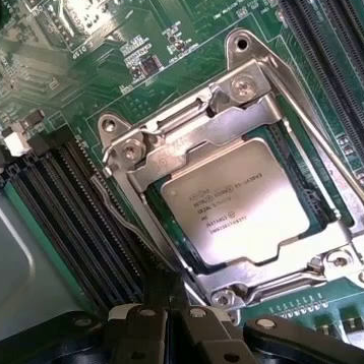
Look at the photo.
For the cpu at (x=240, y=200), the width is 4.3cm.
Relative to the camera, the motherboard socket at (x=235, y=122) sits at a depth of 13.4cm.
